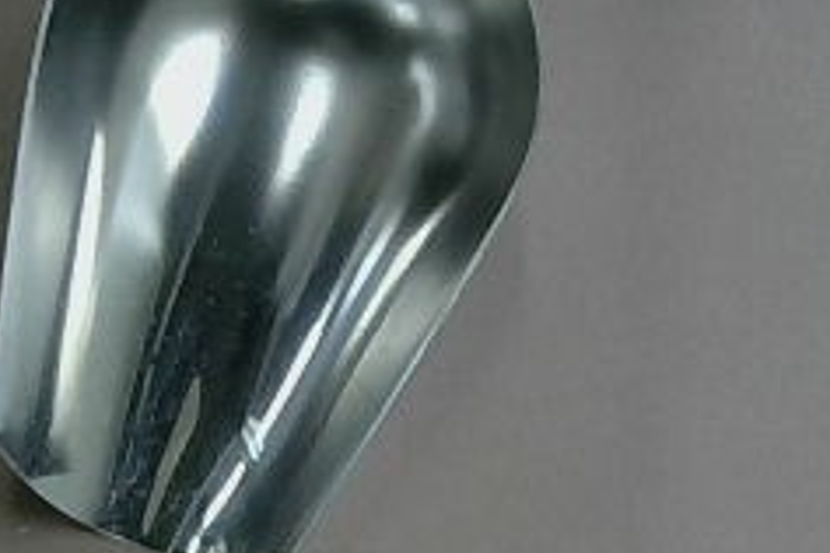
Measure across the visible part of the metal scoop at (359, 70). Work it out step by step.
Physical span ≈ 9.6 cm
Opposite edges: (38, 17), (536, 100)
Span in pixels = √((536 - 38)² + (100 - 17)²) = 505 px
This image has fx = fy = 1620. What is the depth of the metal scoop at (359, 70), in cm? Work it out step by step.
Depth = focal length × physical span / span in pixels = 1620 × 9.6 / 505 = 30.8 cm
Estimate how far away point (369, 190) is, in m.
0.324
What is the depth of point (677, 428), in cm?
34.9
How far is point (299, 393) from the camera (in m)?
0.329
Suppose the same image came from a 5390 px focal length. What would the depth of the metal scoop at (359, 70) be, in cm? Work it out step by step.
Depth = focal length × physical span / span in pixels = 5390 × 9.6 / 505 = 102.5 cm
